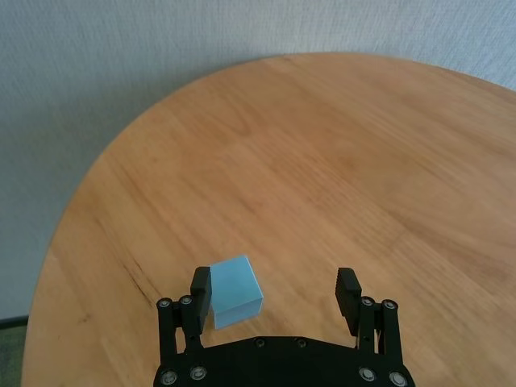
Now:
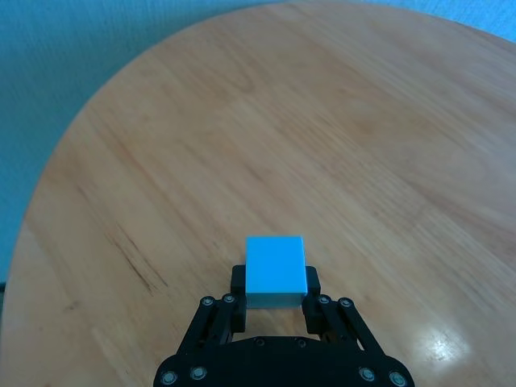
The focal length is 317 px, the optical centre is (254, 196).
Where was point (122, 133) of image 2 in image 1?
[134, 172]
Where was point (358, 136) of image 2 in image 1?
[342, 171]
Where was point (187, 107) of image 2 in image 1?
[191, 149]
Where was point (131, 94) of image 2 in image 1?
[143, 139]
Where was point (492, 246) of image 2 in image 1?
[467, 269]
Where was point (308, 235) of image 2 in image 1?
[293, 259]
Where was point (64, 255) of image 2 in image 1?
[80, 275]
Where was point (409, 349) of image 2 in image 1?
hidden
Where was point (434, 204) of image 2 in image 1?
[412, 231]
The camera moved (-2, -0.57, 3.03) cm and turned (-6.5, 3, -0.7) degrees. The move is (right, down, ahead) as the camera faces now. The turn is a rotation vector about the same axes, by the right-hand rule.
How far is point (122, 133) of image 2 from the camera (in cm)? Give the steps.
Match in image 1: (134, 172)
Lens distortion: small
Without the rotation = (134, 172) rotated by (6.5, -3, 0.7) degrees = (113, 133)
Shift in x = 113 − 122 = -9 px, too small to triangulate
Depth by eye ≈ 23.6 cm
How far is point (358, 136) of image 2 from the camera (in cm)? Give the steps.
Match in image 1: (342, 171)
Lens distortion: small
Without the rotation = (342, 171) rotated by (6.5, -3, 0.7) degrees = (326, 136)
Shift in x = 326 − 358 = -32 px
Pixels from centre = 326 − 254 = 72 px
Depth = (focal length × move right − pixels from centre × move ahead) ÷ shift = (317 × (-2) − 72 × 3.03) ÷ (-32) = (-634 − 218.16) ÷ (-32) = -852.16 ÷ (-32) = 26.6 cm
